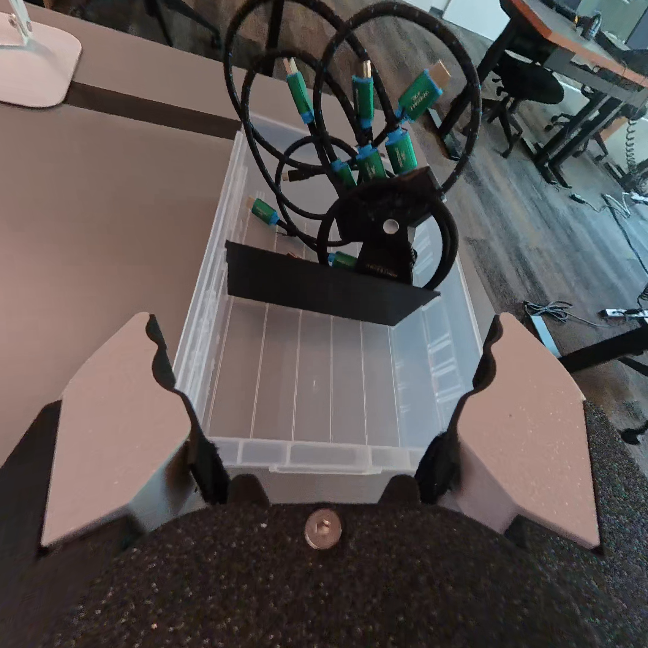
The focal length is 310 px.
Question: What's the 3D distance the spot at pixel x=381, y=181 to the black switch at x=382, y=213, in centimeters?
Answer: approximately 3.1 centimeters

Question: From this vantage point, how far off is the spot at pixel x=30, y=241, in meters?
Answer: approximately 0.265 meters

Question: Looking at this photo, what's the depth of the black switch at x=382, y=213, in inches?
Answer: approximately 10.7 inches

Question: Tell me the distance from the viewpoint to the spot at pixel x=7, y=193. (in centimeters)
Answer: approximately 27.7 centimeters

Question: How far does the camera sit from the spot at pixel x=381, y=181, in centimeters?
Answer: approximately 24.7 centimeters

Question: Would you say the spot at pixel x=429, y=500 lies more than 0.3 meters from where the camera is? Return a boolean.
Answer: false

